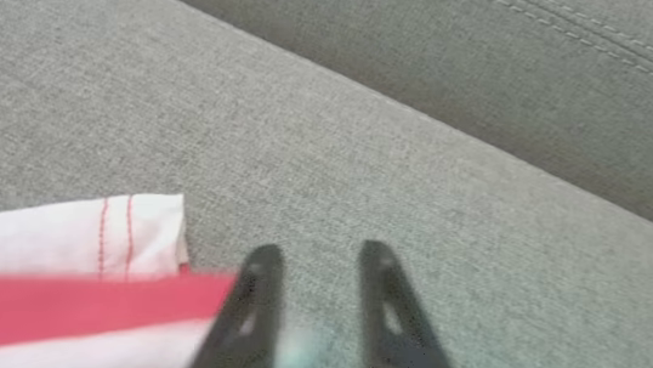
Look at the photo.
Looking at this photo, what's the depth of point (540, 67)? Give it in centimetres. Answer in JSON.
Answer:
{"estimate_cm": 28.2}
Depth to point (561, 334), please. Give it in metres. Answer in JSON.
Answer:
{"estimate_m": 0.150}
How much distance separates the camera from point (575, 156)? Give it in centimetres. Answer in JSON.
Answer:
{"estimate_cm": 29.6}
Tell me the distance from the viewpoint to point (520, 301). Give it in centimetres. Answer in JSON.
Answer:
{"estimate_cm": 15.3}
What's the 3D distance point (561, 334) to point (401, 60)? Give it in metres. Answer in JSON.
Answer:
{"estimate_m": 0.179}
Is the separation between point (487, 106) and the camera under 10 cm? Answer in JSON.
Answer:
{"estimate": false}
